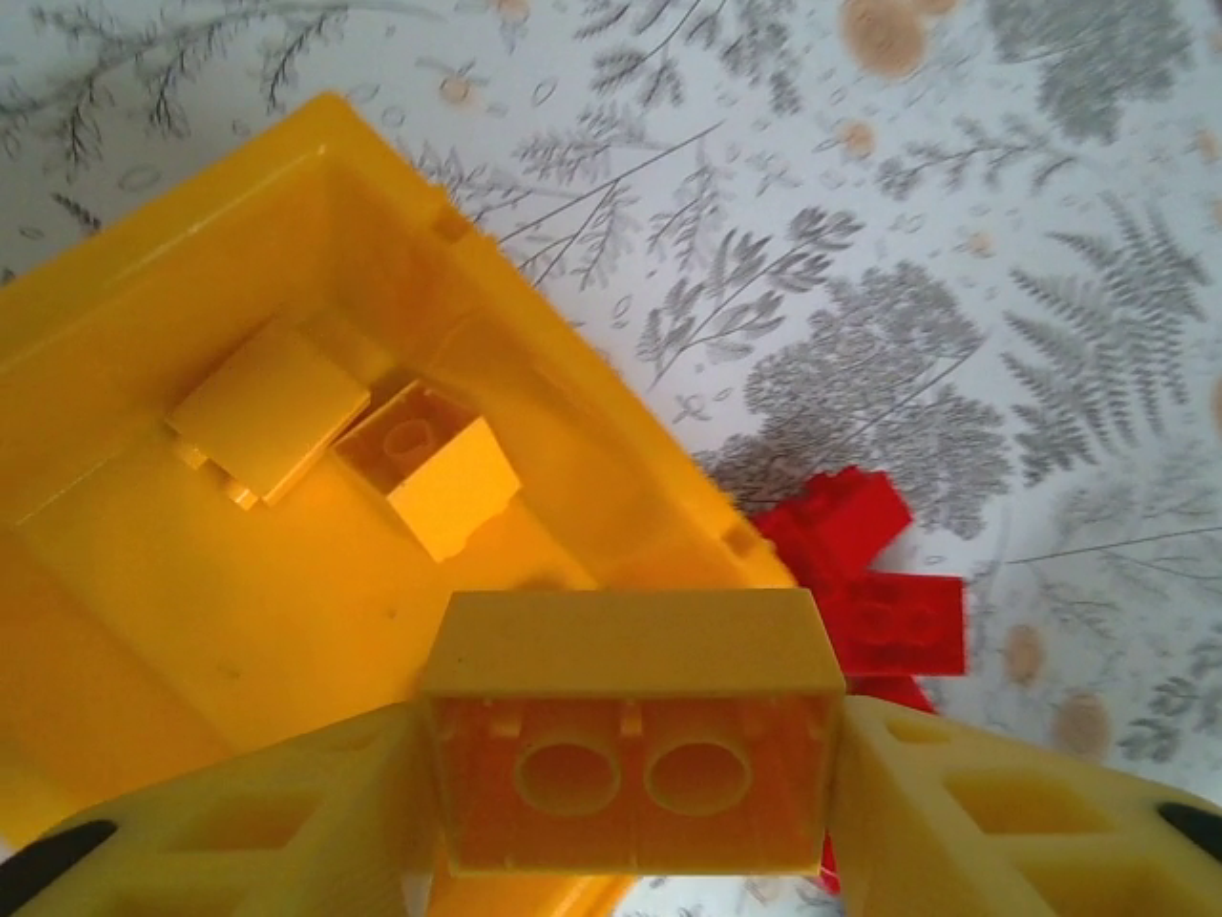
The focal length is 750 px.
Verify: width of the orange lego at (x=652, y=734) > 2 cm?
=> Yes
What's the depth of the orange lego at (x=652, y=734) in this frame?
=> The distance from the camera to the orange lego at (x=652, y=734) is 8.6 cm.
